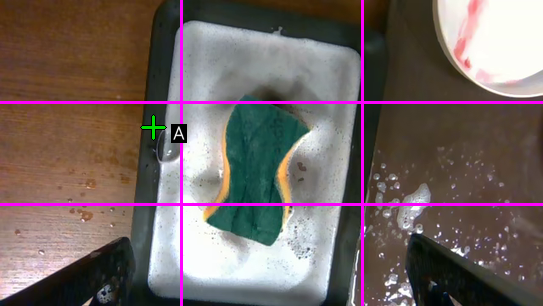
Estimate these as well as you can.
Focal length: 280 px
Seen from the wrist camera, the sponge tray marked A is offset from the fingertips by 10.4 cm to the left.
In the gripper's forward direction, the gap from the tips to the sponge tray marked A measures 15.4 cm.
